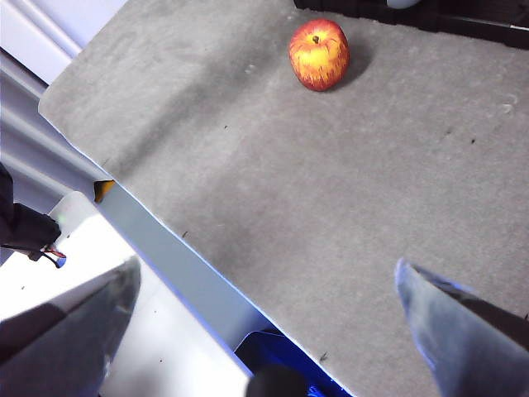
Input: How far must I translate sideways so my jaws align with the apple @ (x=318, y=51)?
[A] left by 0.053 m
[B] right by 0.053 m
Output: B
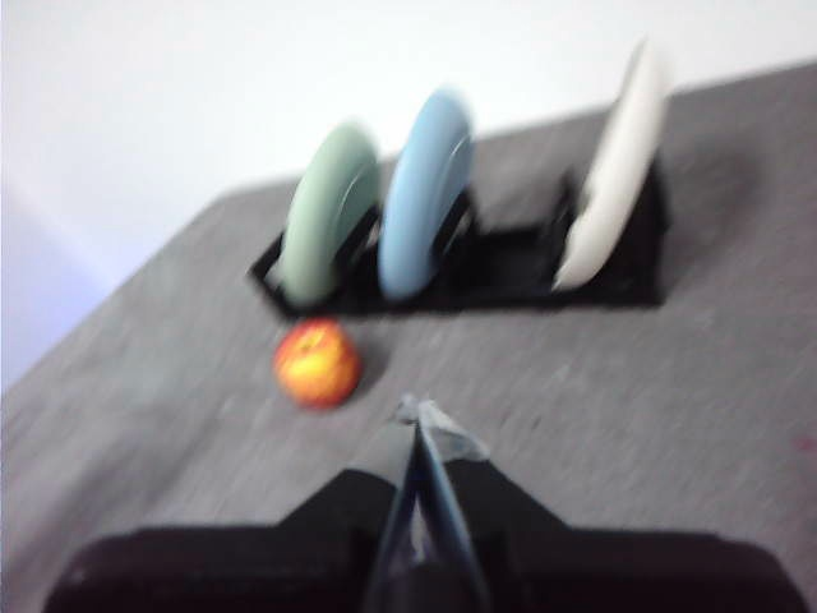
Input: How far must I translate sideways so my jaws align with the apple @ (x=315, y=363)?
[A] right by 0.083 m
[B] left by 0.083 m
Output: B
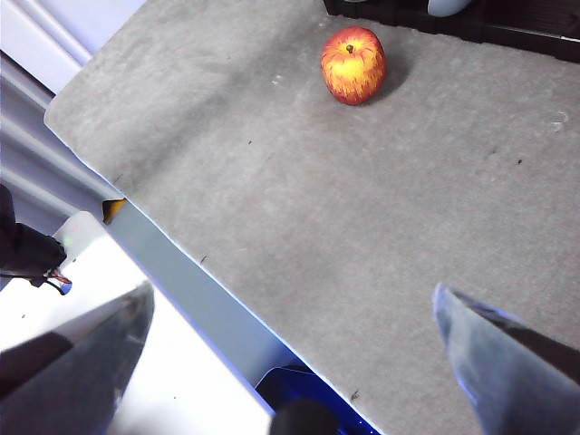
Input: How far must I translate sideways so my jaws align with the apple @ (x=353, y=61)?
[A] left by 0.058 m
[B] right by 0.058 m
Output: B
